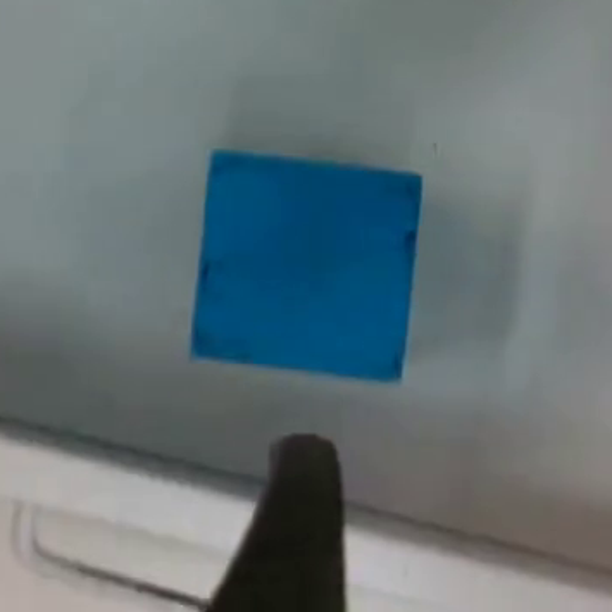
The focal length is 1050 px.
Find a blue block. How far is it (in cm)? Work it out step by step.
Pixel: (307, 264)
Edge pixels: (200, 253), (412, 278)
Apparent span = √((412 - 200)² + (278 - 253)²) = 213 px
Actual span ≈ 5.1 cm
Distance from the camera = focal length × actual span / apparent span = 1050 × 5.1 / 213 = 25.1 cm
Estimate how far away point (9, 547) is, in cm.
30.2
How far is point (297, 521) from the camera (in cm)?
9.6
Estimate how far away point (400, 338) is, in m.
0.246
